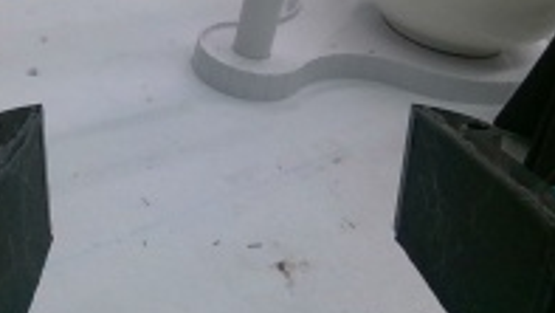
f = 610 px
Seen from the camera, the point at [105, 280] lies at a depth of 0.201 meters.
Measured from the camera, the point at [294, 77] is 0.320 meters away.
Of the point at [1, 249] and the point at [136, 226], the more remote from the camera is the point at [136, 226].
